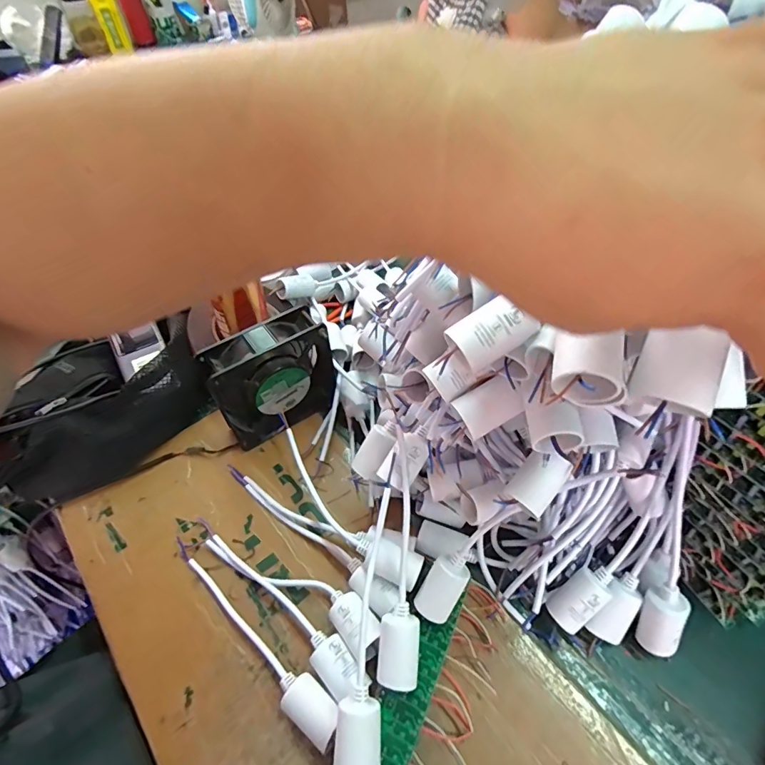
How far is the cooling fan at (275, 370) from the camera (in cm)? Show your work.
Edges: (216, 405), (330, 348)
Real span ≈ 13.0 cm
Span in pixels = √((330 − 216)² + (405 − 348)²) = 127 px
Focal length ≈ 440 px
Depth = focal length × real span / span in pixels = 440 × 13.0 / 127 = 45.0 cm
